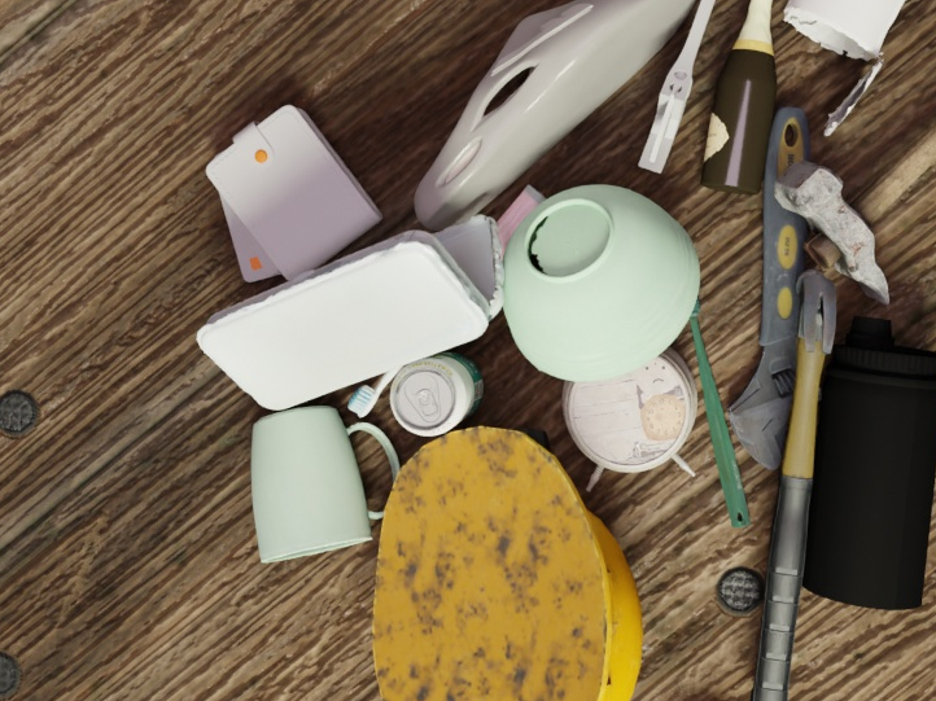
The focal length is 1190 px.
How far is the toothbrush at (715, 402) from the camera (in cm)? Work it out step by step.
Opposite edges: (690, 315), (742, 527)
True size parallel to the image plane ≈ 16.6 cm
Size in the image = √((742 - 690)² + (527 - 315)²) = 218 px
Distance = focal length × true size / size in the image = 1190 × 16.6 / 218 = 90.6 cm
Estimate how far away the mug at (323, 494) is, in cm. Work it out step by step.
Opposite edges: (323, 405), (323, 553)
True size parallel to the image plane ≈ 11.2 cm
Size in the image = 553 - 405 = 148 px
Distance = focal length × true size / size in the image = 1190 × 11.2 / 148 = 90.1 cm
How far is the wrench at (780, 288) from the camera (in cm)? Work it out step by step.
Opposite edges: (802, 114), (752, 459)
True size parallel to the image plane ≈ 26.3 cm
Size in the image = √((802 - 752)² + (459 - 114)²) = 349 px
Distance = focal length × true size / size in the image = 1190 × 26.3 / 349 = 89.7 cm
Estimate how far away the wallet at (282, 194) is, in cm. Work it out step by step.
Opposite edges: (233, 136), (327, 262)
True size parallel to the image plane ≈ 12.1 cm
Size in the image = √((327 - 233)² + (262 - 136)²) = 157 px
Distance = focal length × true size / size in the image = 1190 × 12.1 / 157 = 91.7 cm
